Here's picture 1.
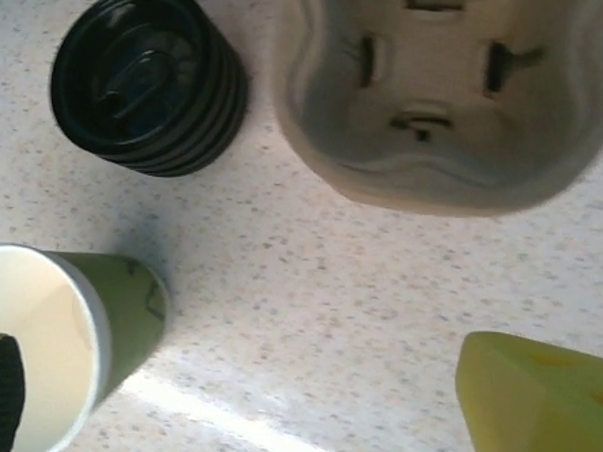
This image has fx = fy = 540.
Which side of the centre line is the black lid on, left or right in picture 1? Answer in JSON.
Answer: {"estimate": "left"}
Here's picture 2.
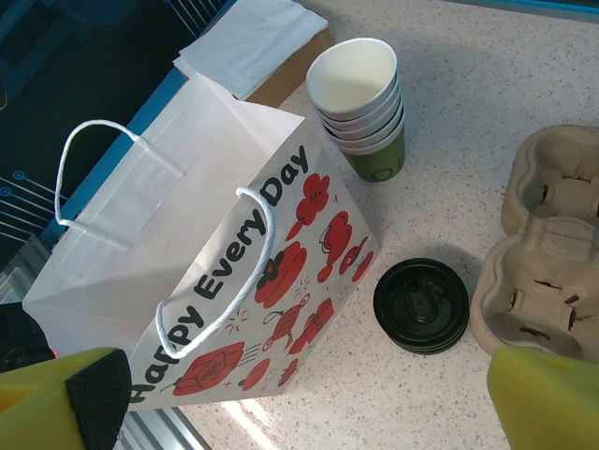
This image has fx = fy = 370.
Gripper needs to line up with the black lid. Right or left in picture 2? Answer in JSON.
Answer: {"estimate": "right"}
